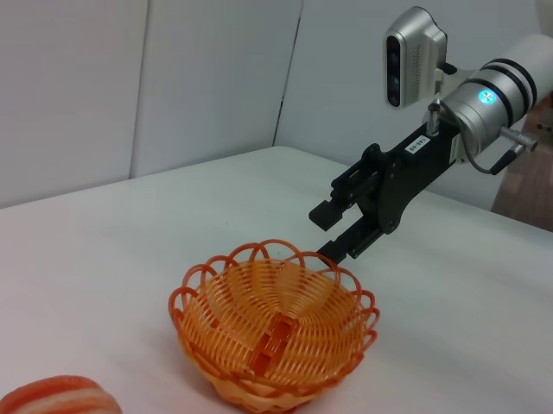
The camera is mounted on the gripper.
Tell me how far into the scene the point at 233,47 sits, measured from the camera.
A) 13.6 inches B) 128.2 inches C) 60.7 inches D) 28.7 inches
D) 28.7 inches
Is the point at 320,37 in excess of 60 inches from the lens?
A) No B) Yes
A) No
Now find how far the point at 206,166 is from the point at 320,37.
A) 5.4 inches B) 8.1 inches C) 12.2 inches D) 3.6 inches
C) 12.2 inches
Depth of the point at 206,166 from the viewer?
A) 29.6 inches B) 14.3 inches C) 128.2 inches D) 61.6 inches
A) 29.6 inches
Compute the depth of the point at 539,253 in camera coordinates.
A) 15.2 inches B) 48.4 inches C) 27.1 inches D) 86.1 inches
C) 27.1 inches
Find the distance between the point at 81,106 and the camera.
A) 20.8 inches B) 10.2 inches
A) 20.8 inches
Let me check the distance from the point at 539,253 to the point at 233,47.
A) 37.9 inches B) 74.3 inches C) 19.3 inches D) 9.8 inches
C) 19.3 inches
